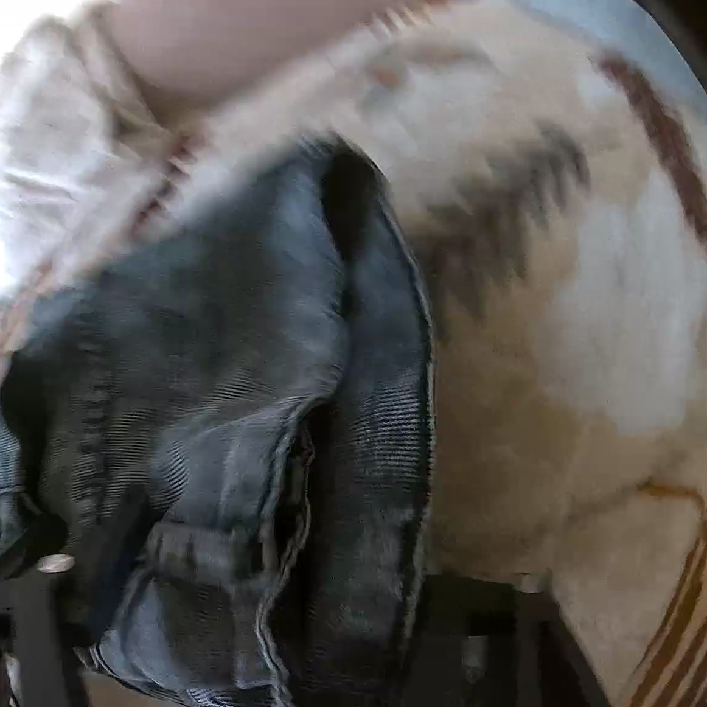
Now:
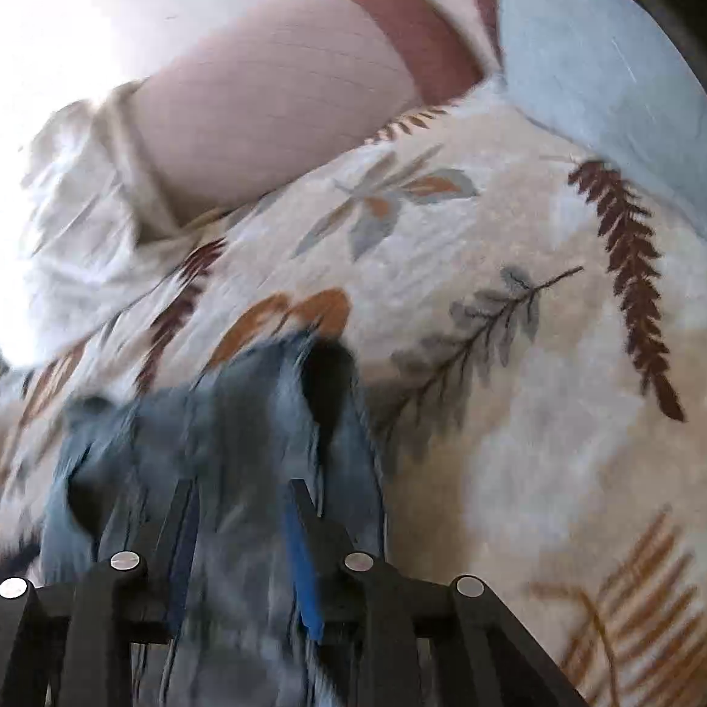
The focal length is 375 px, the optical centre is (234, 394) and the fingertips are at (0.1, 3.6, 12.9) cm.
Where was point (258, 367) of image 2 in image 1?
[259, 196]
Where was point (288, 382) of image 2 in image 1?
[300, 207]
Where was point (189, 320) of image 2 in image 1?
[172, 201]
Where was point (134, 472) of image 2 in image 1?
[101, 335]
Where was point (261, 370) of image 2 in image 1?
[264, 199]
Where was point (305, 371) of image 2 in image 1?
[323, 190]
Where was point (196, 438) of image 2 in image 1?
[181, 281]
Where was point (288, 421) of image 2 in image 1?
[300, 253]
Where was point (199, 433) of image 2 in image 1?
[184, 275]
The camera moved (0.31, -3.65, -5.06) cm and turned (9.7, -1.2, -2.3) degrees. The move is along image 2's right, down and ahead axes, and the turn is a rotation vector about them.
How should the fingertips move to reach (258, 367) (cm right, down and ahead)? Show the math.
In image 1: (259, 196)
Lens distortion: too large to triangulate
Depth ~ 18.0 cm
Right of the camera = (x - centre x) * depth / focal length = (258 - 234) * 18.0 / 375 = 1.2 cm
Down from the camera = (y - centre y) * depth / focal length = (367 - 394) * 18.0 / 375 = -1.3 cm
From the fingertips = (right, down, depth) - fingertips = (1.2, -1.3, 18.0) - (0.1, 3.6, 12.9) = (1.1, -4.9, 5.1) cm
Would closing now pinch that exact spot? no
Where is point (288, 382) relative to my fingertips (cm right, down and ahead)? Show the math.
In image 1: (300, 207)
Lens distortion: too large to triangulate
Depth ~ 16.9 cm
Right of the camera = (x - centre x) * depth / focal length = (288 - 234) * 16.9 / 375 = 2.4 cm
Down from the camera = (y - centre y) * depth / focal length = (382 - 394) * 16.9 / 375 = -0.5 cm
From the fingertips = (right, down, depth) - fingertips = (2.4, -0.5, 16.9) - (0.1, 3.6, 12.9) = (2.3, -4.1, 4.0) cm
Would closing now pinch that exact spot? no
